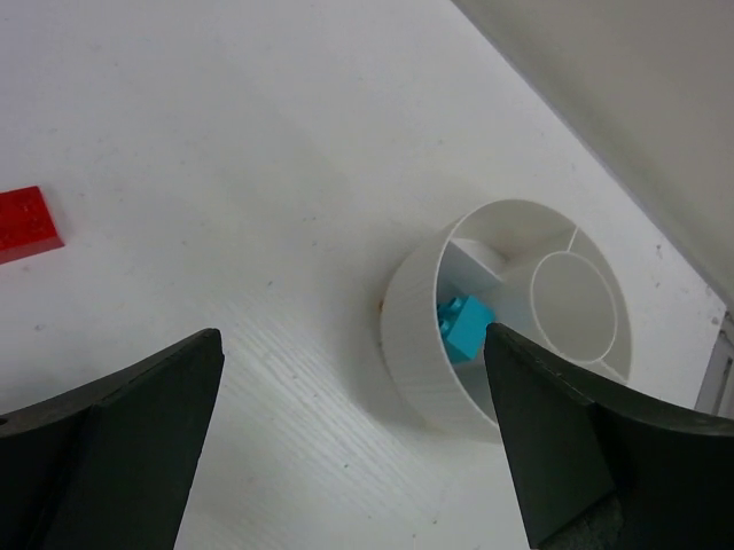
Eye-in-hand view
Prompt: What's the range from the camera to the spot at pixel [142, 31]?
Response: approx. 31.6 centimeters

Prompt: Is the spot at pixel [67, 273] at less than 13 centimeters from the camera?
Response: no

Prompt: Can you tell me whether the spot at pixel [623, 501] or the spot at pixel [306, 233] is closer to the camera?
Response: the spot at pixel [623, 501]

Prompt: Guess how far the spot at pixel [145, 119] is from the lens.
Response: approx. 30.0 centimeters

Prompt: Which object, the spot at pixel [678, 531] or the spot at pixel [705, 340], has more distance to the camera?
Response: the spot at pixel [705, 340]

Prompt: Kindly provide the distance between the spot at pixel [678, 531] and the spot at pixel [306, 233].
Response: approx. 28.4 centimeters

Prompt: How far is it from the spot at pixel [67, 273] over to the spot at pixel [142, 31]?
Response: approx. 18.1 centimeters

